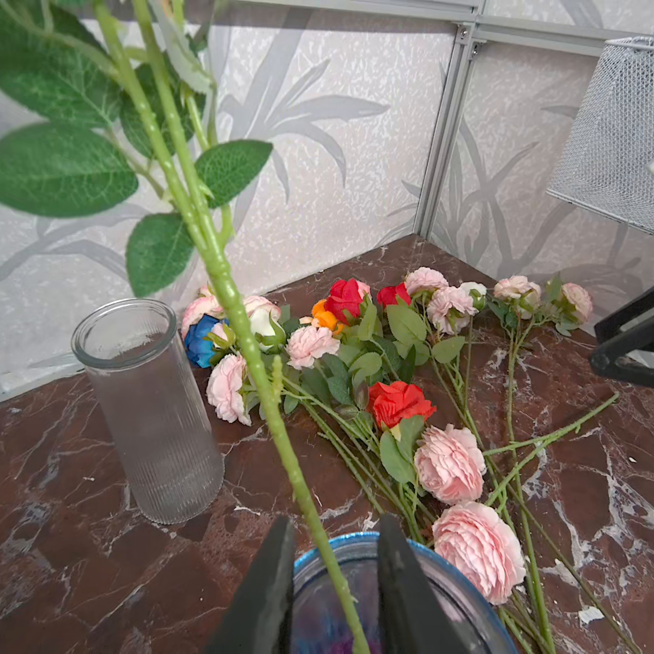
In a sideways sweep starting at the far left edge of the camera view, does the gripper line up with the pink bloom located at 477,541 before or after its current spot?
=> After.
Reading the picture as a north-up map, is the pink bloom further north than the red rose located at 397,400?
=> No.
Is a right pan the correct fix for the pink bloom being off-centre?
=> Yes.
